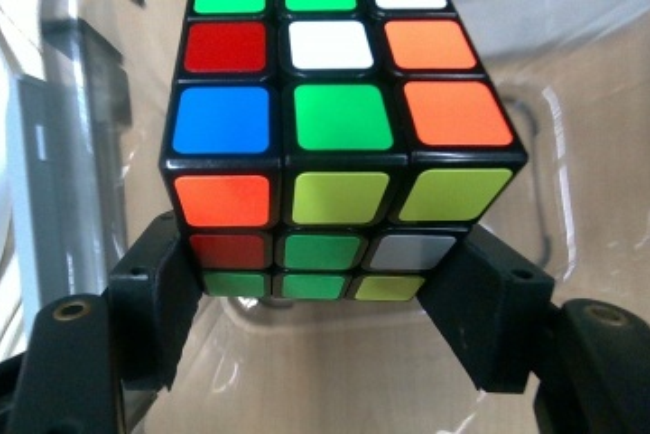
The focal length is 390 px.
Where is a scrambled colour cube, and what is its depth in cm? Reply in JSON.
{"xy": [340, 147], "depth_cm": 6.3}
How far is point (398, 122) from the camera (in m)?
0.065
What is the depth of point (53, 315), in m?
0.063
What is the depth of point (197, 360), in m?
0.217
